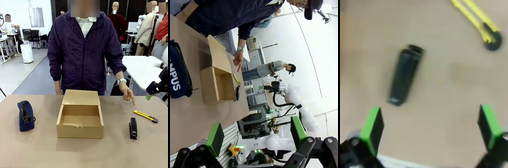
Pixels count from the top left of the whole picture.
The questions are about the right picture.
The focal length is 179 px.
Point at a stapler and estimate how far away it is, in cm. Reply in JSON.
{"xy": [404, 74], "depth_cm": 31.1}
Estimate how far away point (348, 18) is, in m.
0.376
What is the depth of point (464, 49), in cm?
33.4
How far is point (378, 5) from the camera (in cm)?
35.9
